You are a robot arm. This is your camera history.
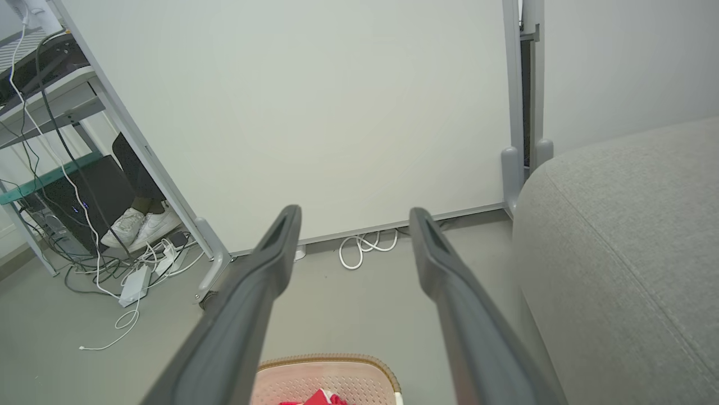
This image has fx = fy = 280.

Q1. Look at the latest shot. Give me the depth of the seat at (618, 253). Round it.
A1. 0.25 meters.

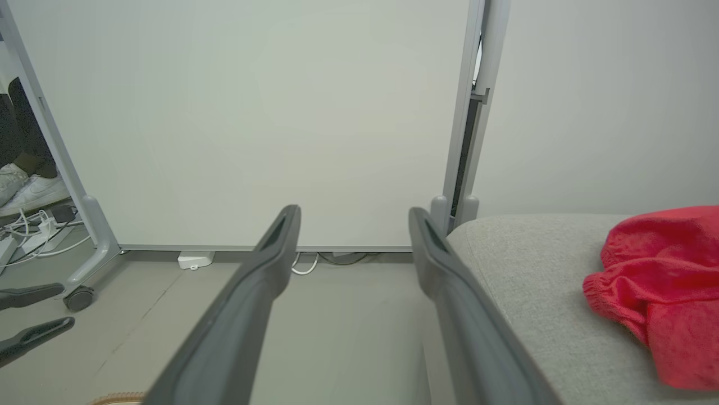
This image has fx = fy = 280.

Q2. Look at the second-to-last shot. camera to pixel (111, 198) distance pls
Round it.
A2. 1.47 meters.

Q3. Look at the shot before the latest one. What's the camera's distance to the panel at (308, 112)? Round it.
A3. 0.69 meters.

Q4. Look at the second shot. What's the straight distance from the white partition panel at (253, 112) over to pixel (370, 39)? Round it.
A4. 0.30 meters.

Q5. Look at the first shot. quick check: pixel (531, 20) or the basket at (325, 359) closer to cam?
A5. The basket at (325, 359).

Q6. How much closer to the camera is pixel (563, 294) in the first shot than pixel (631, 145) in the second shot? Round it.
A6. 0.31 meters.

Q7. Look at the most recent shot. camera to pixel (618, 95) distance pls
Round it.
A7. 0.57 meters.

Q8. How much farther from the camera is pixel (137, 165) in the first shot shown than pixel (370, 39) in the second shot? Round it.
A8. 0.94 meters.

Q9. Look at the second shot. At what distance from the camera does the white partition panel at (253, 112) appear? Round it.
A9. 0.62 meters.

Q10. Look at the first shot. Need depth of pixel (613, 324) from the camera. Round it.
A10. 0.23 meters.

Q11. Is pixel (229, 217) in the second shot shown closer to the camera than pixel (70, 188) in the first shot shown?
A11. Yes.

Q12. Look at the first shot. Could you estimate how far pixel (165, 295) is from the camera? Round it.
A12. 1.03 meters.

